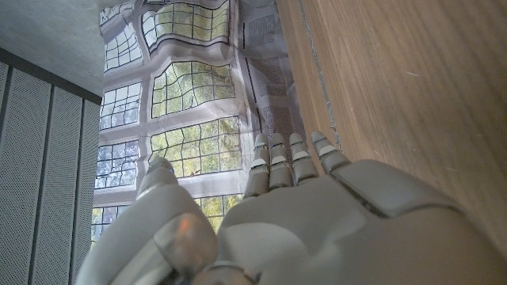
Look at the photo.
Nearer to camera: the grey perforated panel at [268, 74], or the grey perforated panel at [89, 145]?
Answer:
grey perforated panel at [268, 74]
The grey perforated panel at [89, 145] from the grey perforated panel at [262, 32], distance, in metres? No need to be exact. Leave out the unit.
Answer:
1.54
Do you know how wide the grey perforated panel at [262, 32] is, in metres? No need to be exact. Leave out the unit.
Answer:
0.10
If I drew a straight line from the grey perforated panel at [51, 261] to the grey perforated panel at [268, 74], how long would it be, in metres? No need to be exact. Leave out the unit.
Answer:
1.60
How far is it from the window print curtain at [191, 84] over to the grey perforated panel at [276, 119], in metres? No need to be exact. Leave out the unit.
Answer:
0.31
